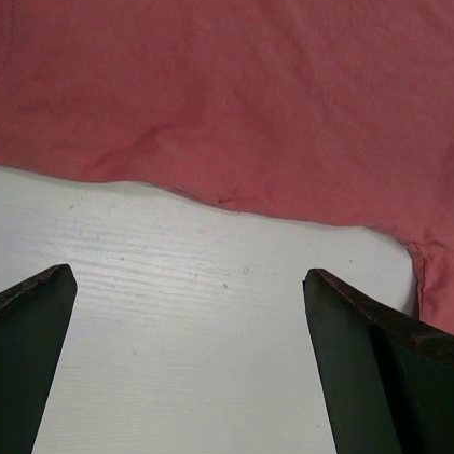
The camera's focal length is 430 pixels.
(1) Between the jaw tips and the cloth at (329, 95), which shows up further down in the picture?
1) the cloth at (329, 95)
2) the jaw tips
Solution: 2) the jaw tips
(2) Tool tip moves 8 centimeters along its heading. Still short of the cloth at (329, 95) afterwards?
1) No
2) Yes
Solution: 2) Yes
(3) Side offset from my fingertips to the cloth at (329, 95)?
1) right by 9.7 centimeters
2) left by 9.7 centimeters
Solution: 1) right by 9.7 centimeters
